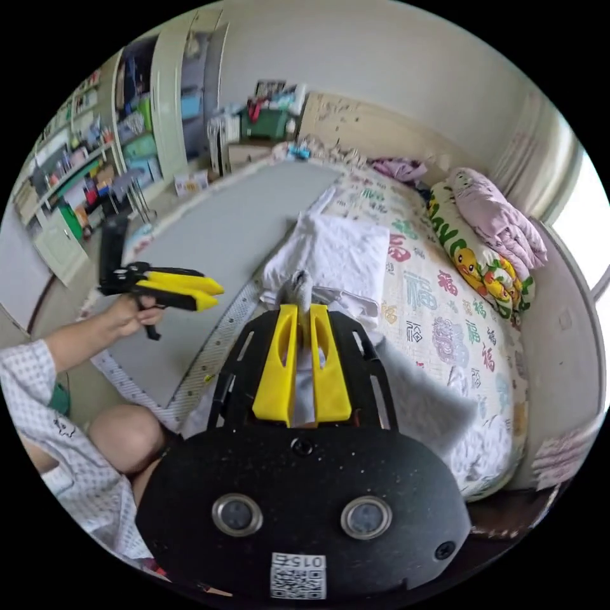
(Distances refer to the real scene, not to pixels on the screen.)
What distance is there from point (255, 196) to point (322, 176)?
1.858 feet

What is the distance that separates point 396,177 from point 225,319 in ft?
6.339

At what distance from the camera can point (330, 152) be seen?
1.312 metres

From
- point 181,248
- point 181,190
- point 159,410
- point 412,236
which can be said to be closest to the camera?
point 159,410

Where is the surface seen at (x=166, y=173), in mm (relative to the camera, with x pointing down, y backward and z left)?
(-1838, -1587, 1859)

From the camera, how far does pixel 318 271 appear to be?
45.5 cm

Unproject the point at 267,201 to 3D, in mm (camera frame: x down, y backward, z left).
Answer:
(-509, -764, 168)

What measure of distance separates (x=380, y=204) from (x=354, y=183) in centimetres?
28.9

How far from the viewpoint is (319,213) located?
2.478 feet

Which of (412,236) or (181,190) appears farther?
(181,190)

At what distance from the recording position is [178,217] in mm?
647

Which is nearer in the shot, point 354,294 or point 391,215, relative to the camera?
point 354,294

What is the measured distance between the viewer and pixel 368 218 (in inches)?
33.09

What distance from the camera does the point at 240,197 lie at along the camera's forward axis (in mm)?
765

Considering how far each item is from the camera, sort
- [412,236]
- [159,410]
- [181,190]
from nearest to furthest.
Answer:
[159,410] < [412,236] < [181,190]

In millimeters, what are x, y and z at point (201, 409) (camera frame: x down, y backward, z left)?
(218, -312, 217)

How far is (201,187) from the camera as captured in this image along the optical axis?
66.85 inches

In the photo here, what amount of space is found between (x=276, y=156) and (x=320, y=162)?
0.385 meters

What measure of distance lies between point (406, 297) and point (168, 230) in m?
0.997

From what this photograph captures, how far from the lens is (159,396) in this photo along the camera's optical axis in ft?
1.046

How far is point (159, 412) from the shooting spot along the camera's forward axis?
30.4 cm

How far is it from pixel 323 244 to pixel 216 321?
0.375 metres
